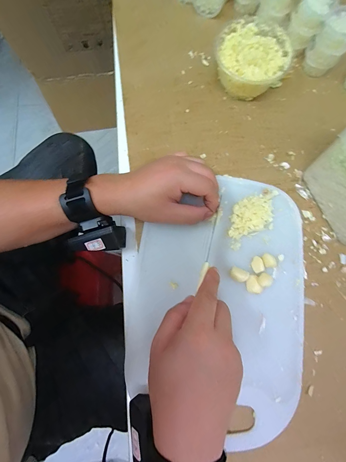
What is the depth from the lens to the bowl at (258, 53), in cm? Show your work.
Opposite edges: (250, 16), (250, 100)
Real size parallel to the image plane ≈ 12.4 cm
Apparent size = 100 - 16 = 84 px
Focal length ≈ 240 px
Depth = focal length · real size / apparent size = 240 · 12.4 / 84 = 35.4 cm
